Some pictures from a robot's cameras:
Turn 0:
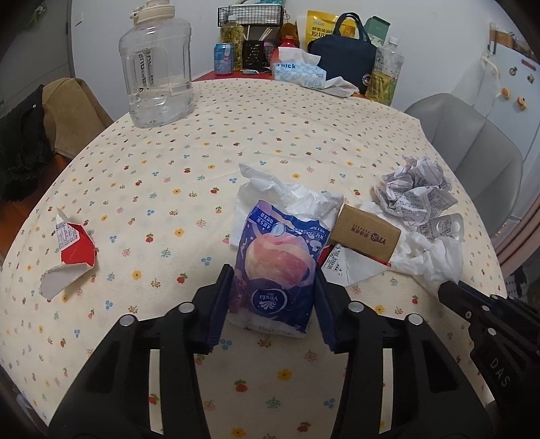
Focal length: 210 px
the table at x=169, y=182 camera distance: 190 mm
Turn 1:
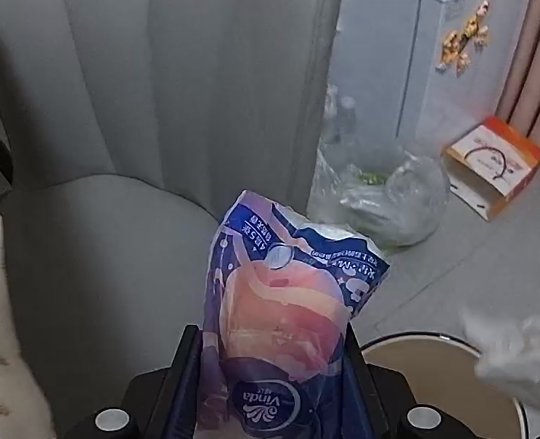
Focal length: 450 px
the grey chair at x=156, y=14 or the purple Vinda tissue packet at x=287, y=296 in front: the purple Vinda tissue packet
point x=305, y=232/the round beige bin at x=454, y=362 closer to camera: point x=305, y=232
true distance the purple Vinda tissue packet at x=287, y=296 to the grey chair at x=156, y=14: 416 mm
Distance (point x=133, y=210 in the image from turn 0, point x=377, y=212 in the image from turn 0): 231 mm
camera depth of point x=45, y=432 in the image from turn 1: 146 mm
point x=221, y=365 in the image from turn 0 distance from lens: 95 mm
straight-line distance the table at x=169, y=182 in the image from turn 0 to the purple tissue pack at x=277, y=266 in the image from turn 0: 149 mm
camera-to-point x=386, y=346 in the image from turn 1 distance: 463 mm
